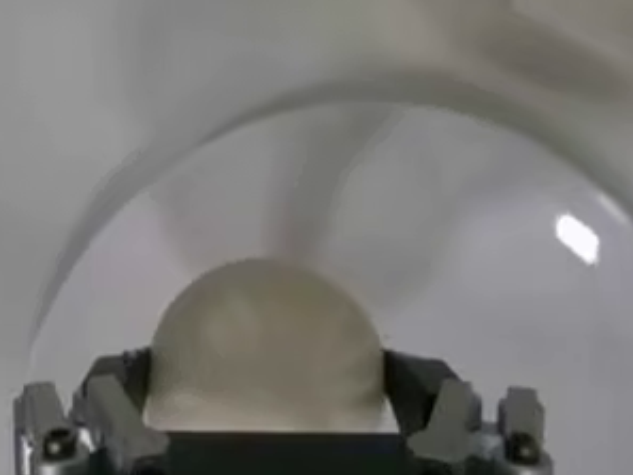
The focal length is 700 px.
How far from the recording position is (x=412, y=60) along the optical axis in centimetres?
34.2

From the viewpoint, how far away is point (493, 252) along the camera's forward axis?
339mm

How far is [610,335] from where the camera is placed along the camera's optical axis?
1.137ft

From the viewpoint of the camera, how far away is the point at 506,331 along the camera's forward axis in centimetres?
34.2

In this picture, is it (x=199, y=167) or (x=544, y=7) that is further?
(x=199, y=167)

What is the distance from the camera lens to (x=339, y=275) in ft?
1.072

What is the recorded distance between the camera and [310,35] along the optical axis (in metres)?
0.334

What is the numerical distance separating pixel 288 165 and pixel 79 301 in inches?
4.29

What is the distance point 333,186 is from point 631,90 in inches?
6.34

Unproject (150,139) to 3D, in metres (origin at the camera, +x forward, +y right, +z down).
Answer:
(0.320, -0.079, -0.046)

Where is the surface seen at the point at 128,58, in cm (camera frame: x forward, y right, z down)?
(31.8, -8.9, -8.5)

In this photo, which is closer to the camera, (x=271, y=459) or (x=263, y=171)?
(x=271, y=459)

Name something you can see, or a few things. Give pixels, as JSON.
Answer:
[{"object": "bun", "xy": [261, 339]}]

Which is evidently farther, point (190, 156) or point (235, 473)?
point (190, 156)

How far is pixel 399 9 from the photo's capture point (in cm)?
34.2

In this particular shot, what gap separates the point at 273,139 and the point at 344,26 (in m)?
0.074

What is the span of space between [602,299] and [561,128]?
0.274 ft

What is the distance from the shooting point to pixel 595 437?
0.349 metres
